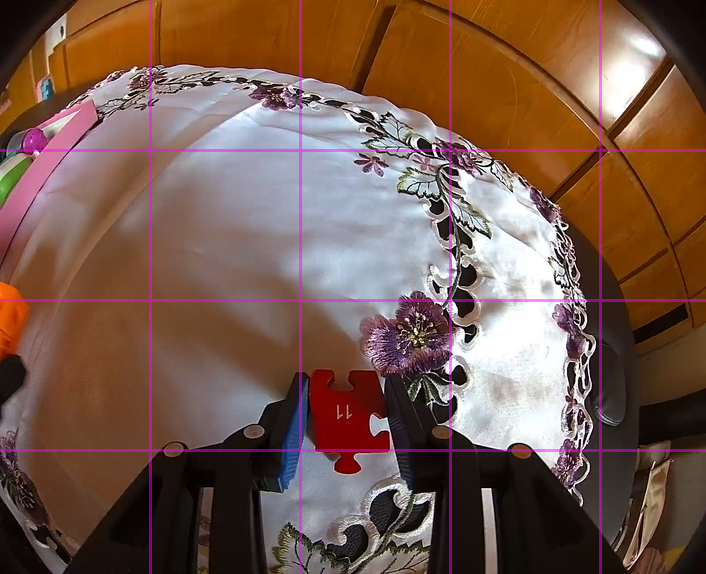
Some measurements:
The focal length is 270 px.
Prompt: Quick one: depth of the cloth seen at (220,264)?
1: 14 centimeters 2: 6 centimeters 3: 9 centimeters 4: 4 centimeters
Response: 1

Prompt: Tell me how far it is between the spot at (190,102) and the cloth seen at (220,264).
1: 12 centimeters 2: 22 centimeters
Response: 2

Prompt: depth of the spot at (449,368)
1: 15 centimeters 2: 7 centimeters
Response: 1

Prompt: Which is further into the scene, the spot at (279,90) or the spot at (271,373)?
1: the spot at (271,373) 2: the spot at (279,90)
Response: 2

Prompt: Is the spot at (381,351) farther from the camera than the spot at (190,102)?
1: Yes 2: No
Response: 2

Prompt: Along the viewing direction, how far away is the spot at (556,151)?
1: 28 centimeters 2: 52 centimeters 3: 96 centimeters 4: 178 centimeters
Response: 1

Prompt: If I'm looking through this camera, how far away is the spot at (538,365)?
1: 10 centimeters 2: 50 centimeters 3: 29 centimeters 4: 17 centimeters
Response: 4

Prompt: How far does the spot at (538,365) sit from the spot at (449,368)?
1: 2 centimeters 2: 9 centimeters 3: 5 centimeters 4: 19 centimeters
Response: 2

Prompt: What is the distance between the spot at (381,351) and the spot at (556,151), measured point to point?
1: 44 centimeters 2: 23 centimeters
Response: 1

